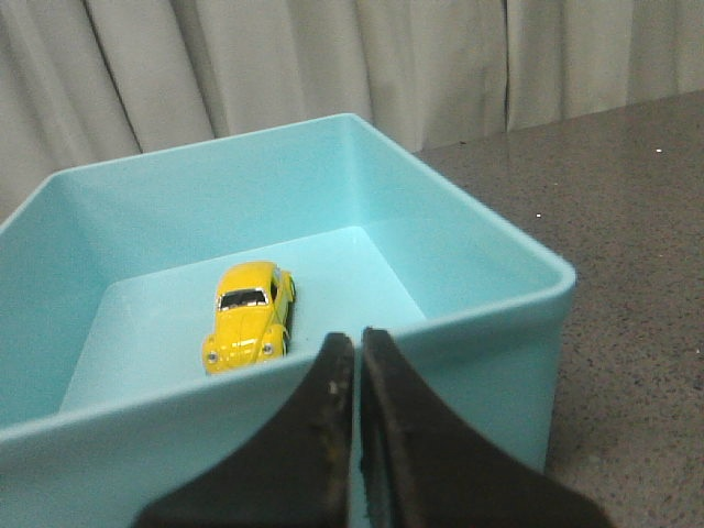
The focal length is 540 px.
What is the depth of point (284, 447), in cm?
6.8
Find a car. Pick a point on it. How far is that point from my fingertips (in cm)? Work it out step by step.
Where the fingertips would meet: at (350, 395), depth: about 11.6 cm
Car: at (255, 296), depth: about 32.9 cm
Forward = object depth - fingertip depth = 32.9 - 11.6 = 21.3 cm
Right of the fingertips: about -5.9 cm
Down from the fingertips: about 0.0 cm
Distance = sqrt(forward^2 + right^2 + down^2) = sqrt(21.3^2 + (-5.9)^2 + 0.0^2) = 22.1 cm
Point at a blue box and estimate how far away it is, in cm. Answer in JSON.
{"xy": [116, 253], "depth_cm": 44.4}
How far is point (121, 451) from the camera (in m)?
0.154
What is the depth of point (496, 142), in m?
0.655
